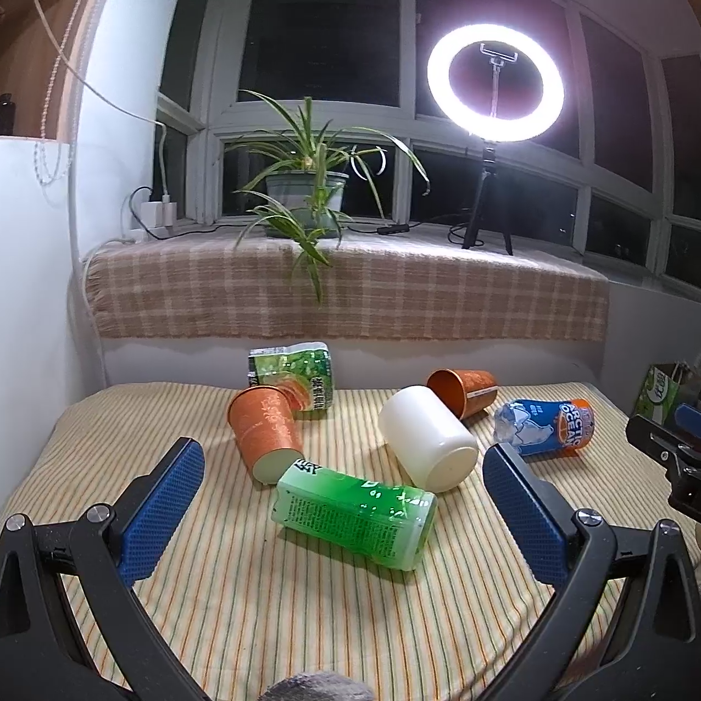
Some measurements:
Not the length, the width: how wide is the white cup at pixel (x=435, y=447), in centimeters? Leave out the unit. 6.7
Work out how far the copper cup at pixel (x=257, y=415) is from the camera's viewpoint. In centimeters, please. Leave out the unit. 30.7
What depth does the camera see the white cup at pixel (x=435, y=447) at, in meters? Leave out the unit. 0.273
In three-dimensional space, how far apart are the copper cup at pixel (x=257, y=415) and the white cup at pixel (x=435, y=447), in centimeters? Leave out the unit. 16.3
